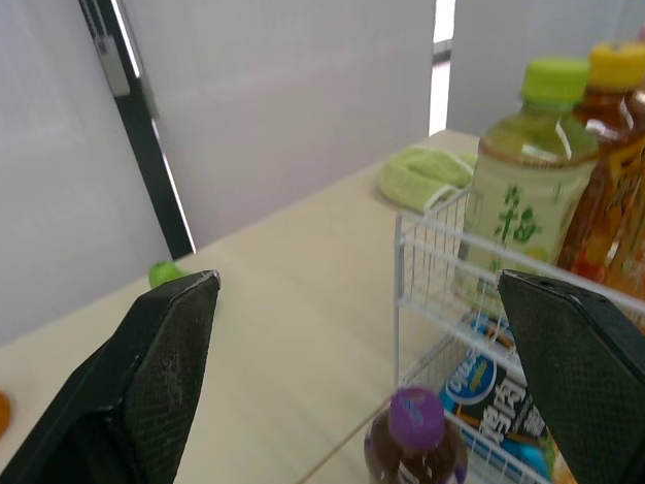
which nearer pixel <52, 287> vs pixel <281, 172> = pixel <52, 287>
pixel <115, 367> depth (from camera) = 61mm
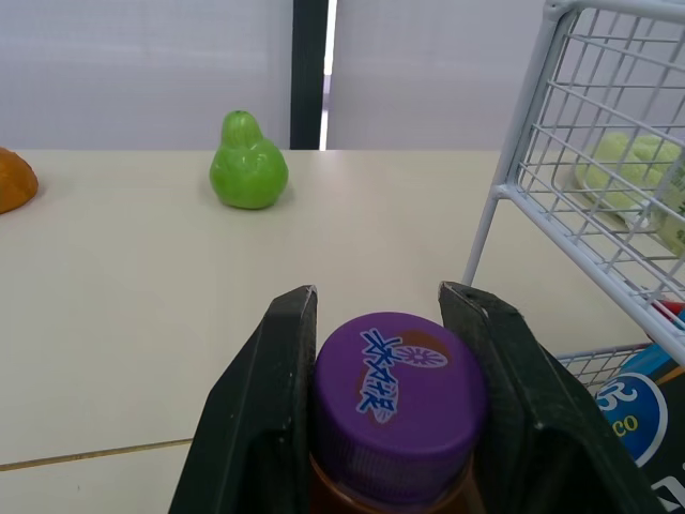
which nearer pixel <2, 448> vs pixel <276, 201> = pixel <2, 448>
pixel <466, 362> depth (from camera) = 74mm
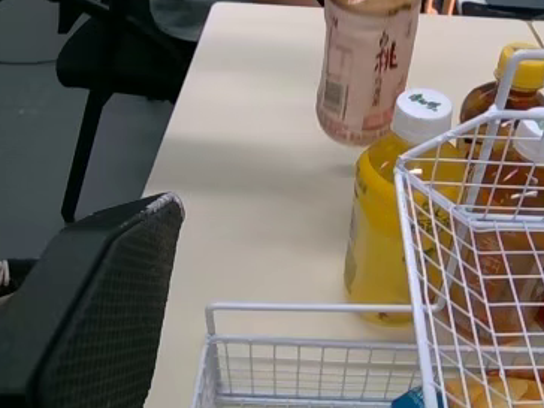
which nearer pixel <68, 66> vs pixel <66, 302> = pixel <66, 302>
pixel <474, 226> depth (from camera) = 230mm
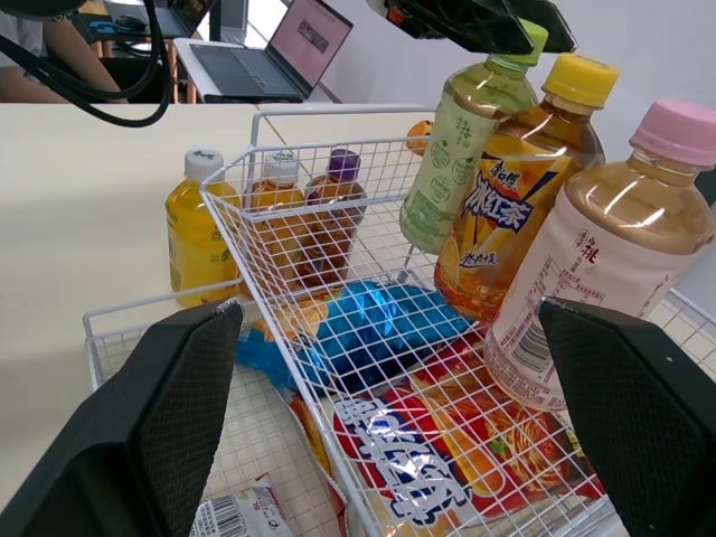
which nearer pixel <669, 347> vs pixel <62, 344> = pixel <669, 347>
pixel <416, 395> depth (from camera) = 300mm
